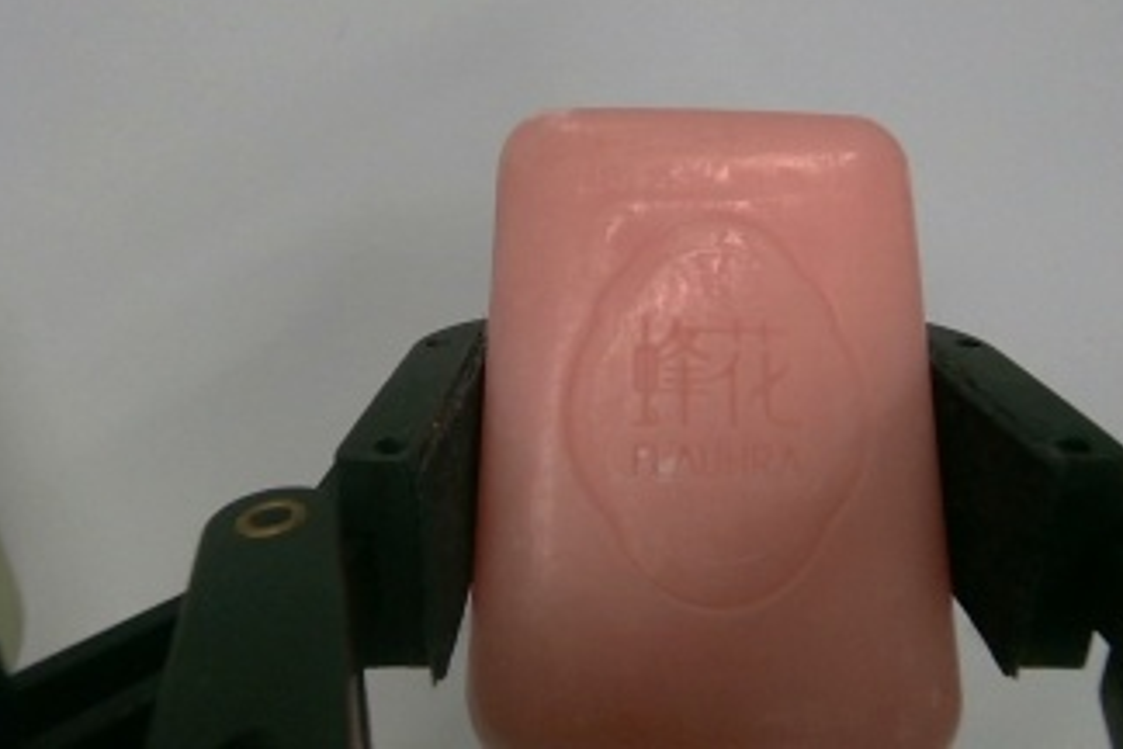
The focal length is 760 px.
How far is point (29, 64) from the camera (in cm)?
19.3
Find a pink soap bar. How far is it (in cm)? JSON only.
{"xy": [712, 601], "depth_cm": 7.5}
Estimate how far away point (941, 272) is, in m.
0.185
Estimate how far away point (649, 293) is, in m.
0.081
